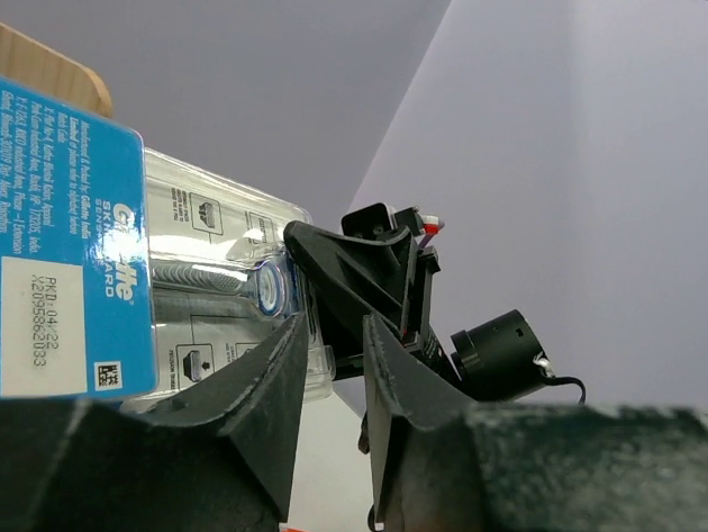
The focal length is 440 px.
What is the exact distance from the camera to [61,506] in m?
0.029

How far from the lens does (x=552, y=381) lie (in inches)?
12.07

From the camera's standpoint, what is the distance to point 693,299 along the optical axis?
670mm

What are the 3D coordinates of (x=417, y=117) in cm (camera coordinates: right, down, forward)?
(13.7, -32.0, 95.7)

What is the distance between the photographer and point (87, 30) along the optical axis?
0.522m

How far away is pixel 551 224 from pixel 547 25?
0.367 m

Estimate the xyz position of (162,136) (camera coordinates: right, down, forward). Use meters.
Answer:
(-0.285, -0.192, 0.653)

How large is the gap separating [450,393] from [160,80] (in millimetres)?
662

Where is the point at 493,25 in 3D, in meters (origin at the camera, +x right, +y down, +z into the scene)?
(0.275, -0.473, 0.867)

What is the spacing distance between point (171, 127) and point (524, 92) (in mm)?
628

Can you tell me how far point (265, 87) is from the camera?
2.384 ft

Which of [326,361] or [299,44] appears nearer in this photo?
[326,361]

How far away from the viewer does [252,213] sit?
0.667ft

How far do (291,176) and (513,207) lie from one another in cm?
43.0

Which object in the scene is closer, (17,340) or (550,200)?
(17,340)

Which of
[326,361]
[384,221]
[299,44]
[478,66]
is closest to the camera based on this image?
[326,361]

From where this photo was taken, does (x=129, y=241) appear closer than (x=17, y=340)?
No

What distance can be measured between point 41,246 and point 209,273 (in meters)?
0.062

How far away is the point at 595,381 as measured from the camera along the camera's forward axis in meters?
0.741

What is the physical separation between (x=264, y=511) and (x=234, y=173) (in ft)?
2.479

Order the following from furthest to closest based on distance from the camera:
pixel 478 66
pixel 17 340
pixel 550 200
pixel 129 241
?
pixel 478 66 > pixel 550 200 > pixel 129 241 > pixel 17 340

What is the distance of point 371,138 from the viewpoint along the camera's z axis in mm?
976

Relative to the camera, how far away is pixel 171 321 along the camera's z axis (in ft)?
0.530
